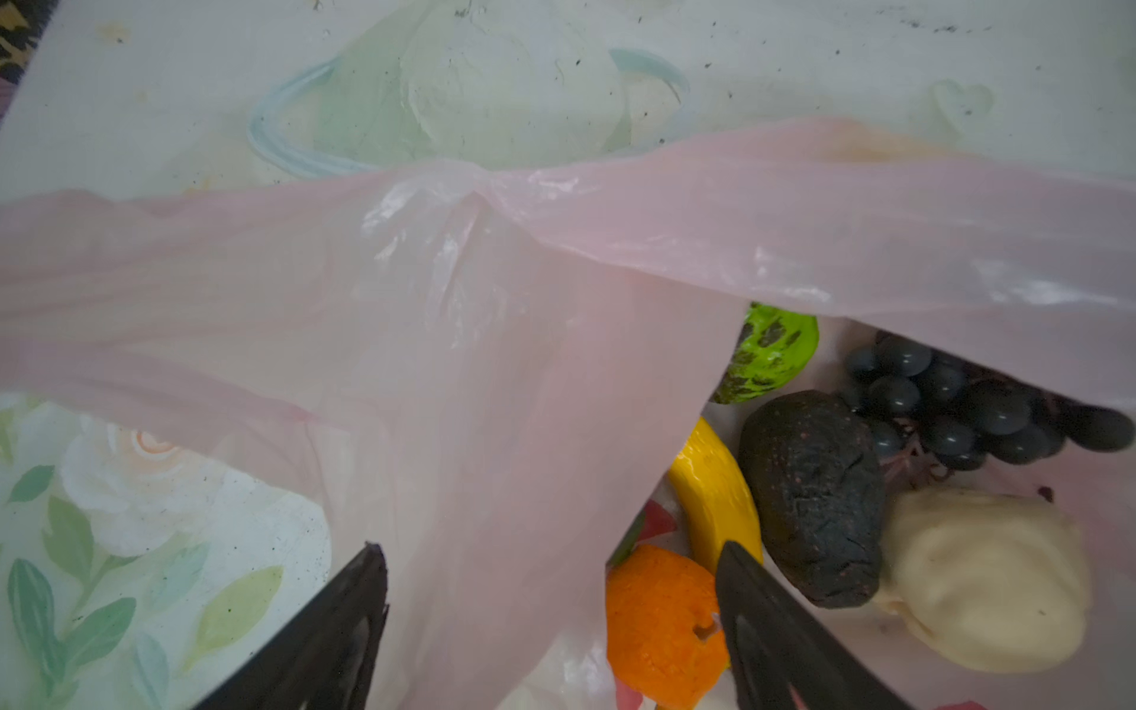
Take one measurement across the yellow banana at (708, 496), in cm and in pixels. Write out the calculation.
Actual size ≈ 3.1 cm
Edge pixels: (680, 505), (746, 485)
Apparent size = √((746 - 680)² + (505 - 485)²) = 69 px
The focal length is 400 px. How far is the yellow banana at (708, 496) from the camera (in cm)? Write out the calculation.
Depth = focal length × actual size / apparent size = 400 × 3.1 / 69 = 18.0 cm
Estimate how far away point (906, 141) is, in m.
0.229
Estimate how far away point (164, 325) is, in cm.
23.6
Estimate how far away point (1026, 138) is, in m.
0.234
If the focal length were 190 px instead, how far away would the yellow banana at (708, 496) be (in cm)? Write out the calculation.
Depth = focal length × actual size / apparent size = 190 × 3.1 / 69 = 8.5 cm
